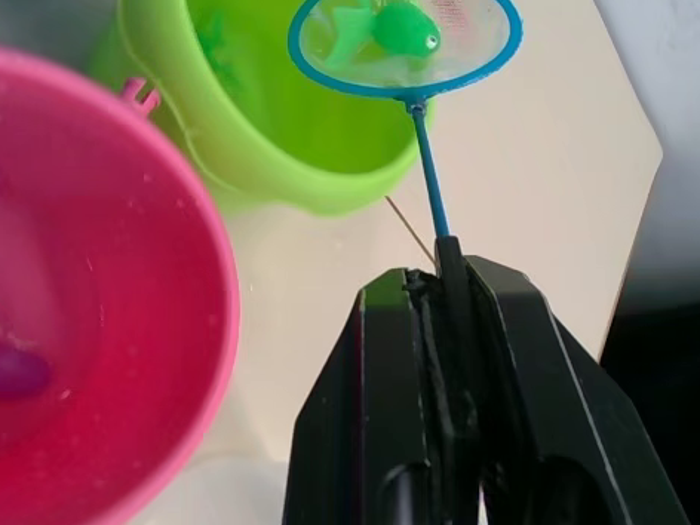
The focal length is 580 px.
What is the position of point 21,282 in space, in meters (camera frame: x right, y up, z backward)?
(-0.114, -0.007, -0.209)

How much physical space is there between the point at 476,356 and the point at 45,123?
139 millimetres

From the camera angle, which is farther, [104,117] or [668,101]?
[668,101]

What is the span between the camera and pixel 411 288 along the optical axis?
0.266 ft

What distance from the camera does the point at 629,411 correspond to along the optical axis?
0.195 feet

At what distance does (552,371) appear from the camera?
62mm

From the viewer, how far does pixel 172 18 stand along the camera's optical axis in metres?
0.18

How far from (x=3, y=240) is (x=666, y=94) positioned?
0.73 metres

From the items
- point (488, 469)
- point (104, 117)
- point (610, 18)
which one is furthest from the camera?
point (610, 18)

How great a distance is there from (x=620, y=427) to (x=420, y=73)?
5.66 inches

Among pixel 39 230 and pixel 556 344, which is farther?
pixel 39 230

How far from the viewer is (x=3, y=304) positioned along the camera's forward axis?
0.21 meters

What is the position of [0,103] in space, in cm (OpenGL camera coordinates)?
(-8.6, 3.9, -14.8)

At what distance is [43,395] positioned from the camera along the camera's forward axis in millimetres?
208

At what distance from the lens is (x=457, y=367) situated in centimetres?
7.1

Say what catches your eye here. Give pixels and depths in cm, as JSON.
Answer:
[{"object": "green toy fish", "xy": [401, 30], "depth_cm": 18.5}]

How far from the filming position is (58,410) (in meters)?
0.21

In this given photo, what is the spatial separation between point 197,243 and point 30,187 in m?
0.06
